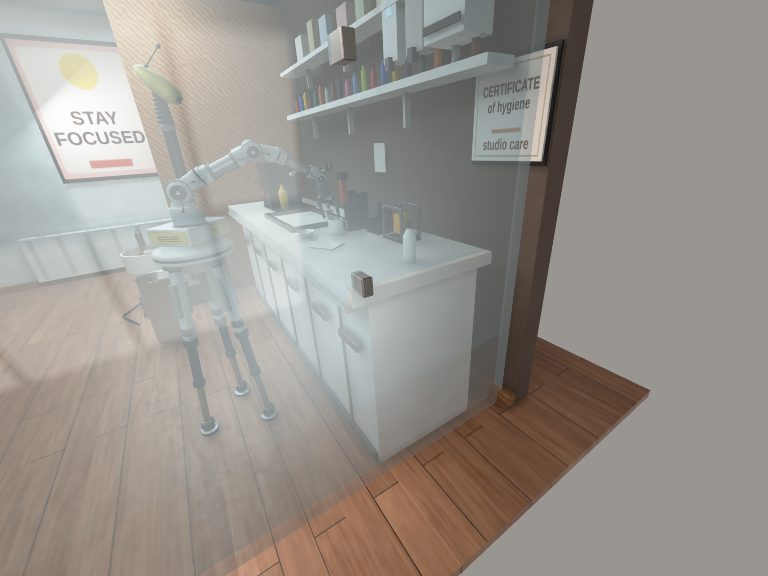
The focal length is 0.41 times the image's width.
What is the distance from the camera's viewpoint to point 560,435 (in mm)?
1687

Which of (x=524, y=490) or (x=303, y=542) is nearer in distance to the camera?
(x=303, y=542)

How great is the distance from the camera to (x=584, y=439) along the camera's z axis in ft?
5.437

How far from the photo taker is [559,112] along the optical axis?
4.227 ft

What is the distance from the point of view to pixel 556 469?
1516mm

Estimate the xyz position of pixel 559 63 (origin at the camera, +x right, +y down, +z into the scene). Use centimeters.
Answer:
(66.3, -84.8, 121.5)

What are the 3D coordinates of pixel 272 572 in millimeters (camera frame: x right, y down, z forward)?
(-417, 1065, 1204)

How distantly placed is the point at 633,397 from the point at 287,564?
78.88 inches

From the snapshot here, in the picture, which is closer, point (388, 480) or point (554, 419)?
point (388, 480)

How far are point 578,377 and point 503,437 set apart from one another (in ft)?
2.518

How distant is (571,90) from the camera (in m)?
1.286

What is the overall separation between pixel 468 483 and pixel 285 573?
822 millimetres

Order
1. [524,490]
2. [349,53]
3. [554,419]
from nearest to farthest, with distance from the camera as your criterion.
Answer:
[349,53], [524,490], [554,419]

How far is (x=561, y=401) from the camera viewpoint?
1901mm

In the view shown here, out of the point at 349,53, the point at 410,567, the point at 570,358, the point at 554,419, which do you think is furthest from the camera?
the point at 570,358

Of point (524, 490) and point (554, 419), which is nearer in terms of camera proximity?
point (524, 490)

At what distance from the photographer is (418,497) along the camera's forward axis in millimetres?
1430

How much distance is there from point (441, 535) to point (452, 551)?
65mm

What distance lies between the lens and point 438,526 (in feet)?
4.325

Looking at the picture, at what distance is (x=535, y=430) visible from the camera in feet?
5.654

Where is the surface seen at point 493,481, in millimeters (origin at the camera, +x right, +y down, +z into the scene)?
(504, 890, 1479)

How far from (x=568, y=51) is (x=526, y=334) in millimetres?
1246

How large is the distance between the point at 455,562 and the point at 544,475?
58.0 cm
